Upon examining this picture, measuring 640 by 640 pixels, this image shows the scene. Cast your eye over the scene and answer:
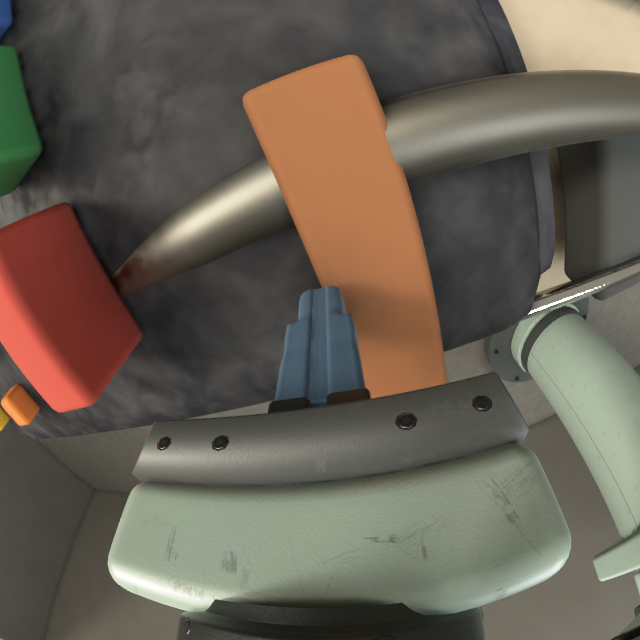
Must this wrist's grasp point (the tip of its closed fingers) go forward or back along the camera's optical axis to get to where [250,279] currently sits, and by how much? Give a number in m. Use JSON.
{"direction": "forward", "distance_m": 0.022}

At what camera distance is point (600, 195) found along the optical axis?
0.166m

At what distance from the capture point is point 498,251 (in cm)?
16.2

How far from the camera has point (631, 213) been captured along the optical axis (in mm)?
158

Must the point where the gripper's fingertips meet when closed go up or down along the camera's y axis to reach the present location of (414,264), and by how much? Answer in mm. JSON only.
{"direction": "up", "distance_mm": 24}

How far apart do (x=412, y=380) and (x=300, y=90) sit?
18.2 centimetres

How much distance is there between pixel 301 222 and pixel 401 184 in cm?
5.2

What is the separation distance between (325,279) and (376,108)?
90 millimetres

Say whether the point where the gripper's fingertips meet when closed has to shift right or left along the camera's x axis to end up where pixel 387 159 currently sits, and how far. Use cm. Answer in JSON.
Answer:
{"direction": "right", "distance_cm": 2.8}

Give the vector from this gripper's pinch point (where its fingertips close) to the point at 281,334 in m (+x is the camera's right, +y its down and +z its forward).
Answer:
(-0.029, 0.014, 0.043)

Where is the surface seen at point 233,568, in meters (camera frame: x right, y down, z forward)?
(-0.015, 0.043, 0.036)

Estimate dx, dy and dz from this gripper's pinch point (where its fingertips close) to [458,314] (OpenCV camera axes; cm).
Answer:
(9.3, 0.1, 3.4)

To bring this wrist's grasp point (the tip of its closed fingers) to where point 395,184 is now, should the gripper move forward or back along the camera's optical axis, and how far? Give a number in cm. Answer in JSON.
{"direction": "back", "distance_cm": 2.9}

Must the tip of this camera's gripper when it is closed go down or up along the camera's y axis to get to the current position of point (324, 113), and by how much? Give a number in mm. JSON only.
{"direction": "up", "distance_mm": 87}

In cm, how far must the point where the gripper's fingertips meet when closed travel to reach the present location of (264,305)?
5.0

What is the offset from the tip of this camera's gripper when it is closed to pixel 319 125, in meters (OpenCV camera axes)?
(-0.003, -0.082, -0.042)

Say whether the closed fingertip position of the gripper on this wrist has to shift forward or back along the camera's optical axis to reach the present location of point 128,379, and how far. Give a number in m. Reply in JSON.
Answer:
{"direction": "forward", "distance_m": 0.072}

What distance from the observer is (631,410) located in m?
0.376

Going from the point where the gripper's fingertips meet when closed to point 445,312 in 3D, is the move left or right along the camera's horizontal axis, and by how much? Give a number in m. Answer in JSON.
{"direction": "right", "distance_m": 0.082}

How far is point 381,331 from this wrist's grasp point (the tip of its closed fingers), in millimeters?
38
